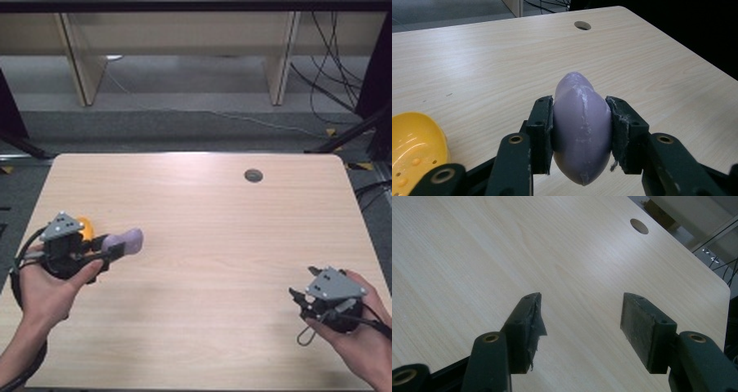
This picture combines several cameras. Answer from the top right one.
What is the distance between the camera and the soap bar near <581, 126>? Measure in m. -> 0.077 meters
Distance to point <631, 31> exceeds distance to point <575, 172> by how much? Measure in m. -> 0.455 meters
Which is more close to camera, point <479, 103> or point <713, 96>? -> point <479, 103>
